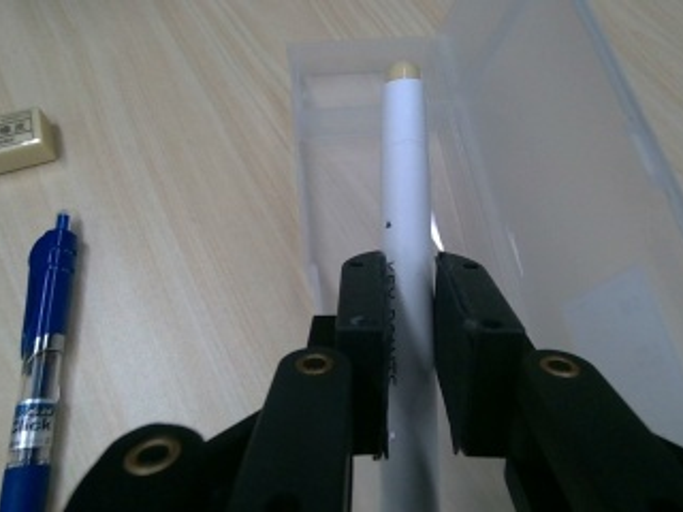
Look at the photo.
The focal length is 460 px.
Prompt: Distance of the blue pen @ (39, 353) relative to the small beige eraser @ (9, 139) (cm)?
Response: 9.7 cm

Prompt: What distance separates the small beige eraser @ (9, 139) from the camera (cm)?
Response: 20.0 cm

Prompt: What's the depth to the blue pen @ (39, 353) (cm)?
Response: 16.5 cm

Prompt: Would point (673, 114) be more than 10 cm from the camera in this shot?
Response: yes

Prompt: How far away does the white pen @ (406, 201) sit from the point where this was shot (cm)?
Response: 10.1 cm

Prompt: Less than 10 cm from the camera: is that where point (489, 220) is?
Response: no

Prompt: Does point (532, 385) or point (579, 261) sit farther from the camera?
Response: point (579, 261)

